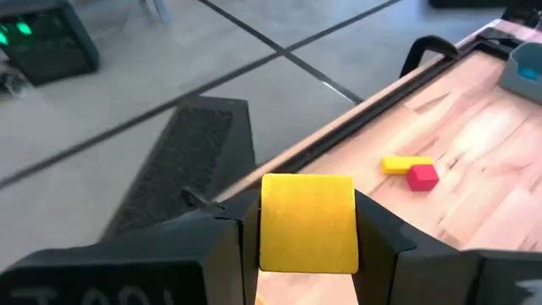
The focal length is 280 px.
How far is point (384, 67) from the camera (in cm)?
204.5
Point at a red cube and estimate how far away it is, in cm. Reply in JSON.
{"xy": [422, 176], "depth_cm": 39.2}
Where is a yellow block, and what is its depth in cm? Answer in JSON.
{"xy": [307, 219], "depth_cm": 9.5}
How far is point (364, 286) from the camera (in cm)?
8.0
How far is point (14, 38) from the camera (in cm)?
181.7
